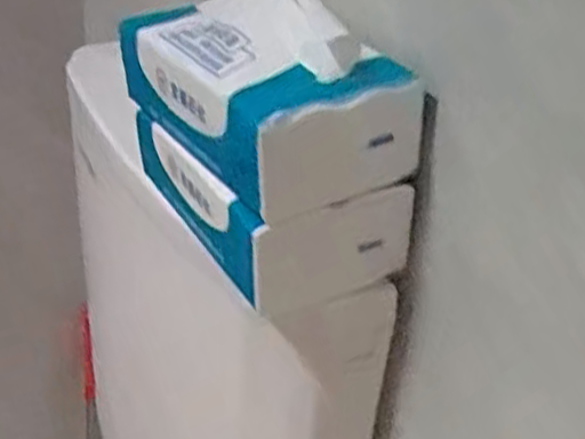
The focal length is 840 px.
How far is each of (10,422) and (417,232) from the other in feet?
3.42

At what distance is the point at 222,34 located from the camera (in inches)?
16.58

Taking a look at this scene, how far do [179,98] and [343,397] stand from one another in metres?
0.19

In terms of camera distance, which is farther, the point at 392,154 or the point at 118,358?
the point at 118,358

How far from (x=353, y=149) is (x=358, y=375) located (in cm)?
14.4

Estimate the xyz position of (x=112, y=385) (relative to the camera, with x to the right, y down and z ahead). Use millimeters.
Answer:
(-225, 208, 1050)

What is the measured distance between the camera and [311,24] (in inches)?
15.62

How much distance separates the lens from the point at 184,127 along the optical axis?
0.43m

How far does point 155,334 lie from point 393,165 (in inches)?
24.43

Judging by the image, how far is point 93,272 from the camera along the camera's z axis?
891mm

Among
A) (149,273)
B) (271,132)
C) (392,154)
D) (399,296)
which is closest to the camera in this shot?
(271,132)

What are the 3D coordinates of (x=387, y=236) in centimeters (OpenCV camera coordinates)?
(4.9, 0.8, 43.0)

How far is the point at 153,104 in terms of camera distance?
18.43 inches

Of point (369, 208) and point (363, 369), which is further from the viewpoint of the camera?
point (363, 369)

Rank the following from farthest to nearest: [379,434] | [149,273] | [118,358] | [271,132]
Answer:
[118,358], [149,273], [379,434], [271,132]

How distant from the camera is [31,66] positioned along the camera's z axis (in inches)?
40.69

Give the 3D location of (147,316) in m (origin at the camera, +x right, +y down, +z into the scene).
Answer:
(-0.164, 0.110, 0.952)

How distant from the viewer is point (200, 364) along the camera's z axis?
1.01 meters

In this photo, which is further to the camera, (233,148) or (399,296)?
(399,296)

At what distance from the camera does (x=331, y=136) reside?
38.4 cm

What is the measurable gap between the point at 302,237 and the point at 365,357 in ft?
0.31

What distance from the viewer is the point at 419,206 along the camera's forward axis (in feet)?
1.41

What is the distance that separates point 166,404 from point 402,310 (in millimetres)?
661
